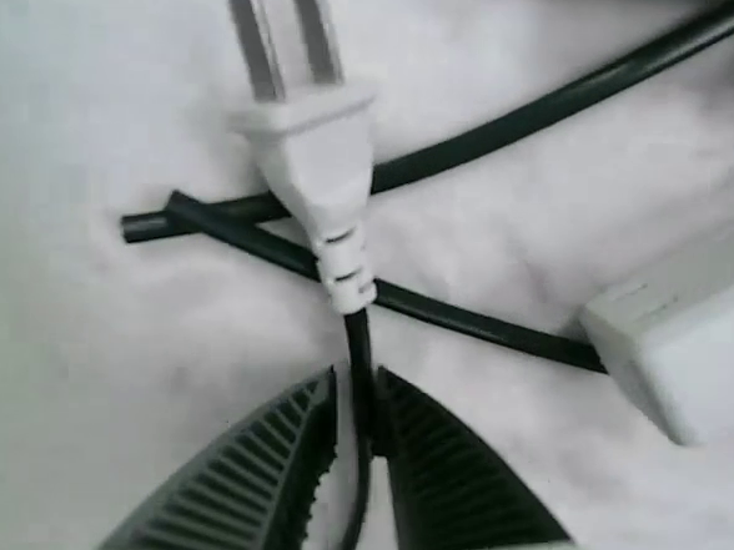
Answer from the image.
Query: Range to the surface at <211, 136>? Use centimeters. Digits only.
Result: 10.6
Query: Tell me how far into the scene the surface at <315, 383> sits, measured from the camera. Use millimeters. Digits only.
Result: 116
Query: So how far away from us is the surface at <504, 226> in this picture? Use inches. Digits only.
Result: 4.3
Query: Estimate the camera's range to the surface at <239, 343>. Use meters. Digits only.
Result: 0.121
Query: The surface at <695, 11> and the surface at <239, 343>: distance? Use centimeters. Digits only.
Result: 10.5
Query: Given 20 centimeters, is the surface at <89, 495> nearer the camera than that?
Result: yes
